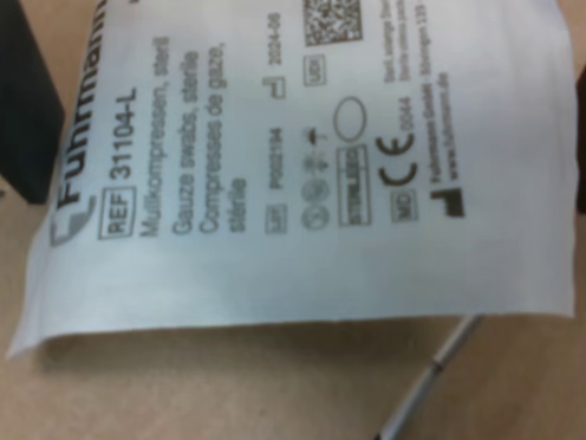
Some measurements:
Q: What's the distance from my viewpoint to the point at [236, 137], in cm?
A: 10.2 centimetres.
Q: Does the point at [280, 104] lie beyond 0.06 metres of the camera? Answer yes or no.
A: Yes.
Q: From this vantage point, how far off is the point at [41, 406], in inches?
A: 4.6 inches.
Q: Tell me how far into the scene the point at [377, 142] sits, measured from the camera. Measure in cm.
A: 9.9 centimetres.
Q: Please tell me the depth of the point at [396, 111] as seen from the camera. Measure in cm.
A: 9.9 centimetres.
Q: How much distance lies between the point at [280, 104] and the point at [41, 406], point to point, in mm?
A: 61 millimetres.
